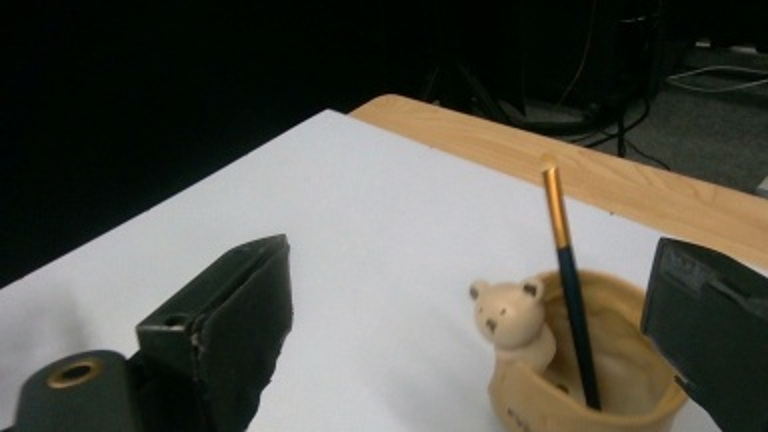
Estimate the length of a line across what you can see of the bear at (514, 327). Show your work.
Actual size ≈ 3.2 cm
Edge pixels: (504, 282), (522, 361)
Apparent size = √((522 - 504)² + (361 - 282)²) = 81 px
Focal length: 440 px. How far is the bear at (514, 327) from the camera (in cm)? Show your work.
Distance from the camera = focal length × actual size / apparent size = 440 × 3.2 / 81 = 17.4 cm
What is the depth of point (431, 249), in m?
0.343
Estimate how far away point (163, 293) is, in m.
0.368
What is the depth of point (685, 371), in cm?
8.4
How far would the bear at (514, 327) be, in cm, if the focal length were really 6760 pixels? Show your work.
Distance from the camera = focal length × actual size / apparent size = 6760 × 3.2 / 81 = 267.1 cm
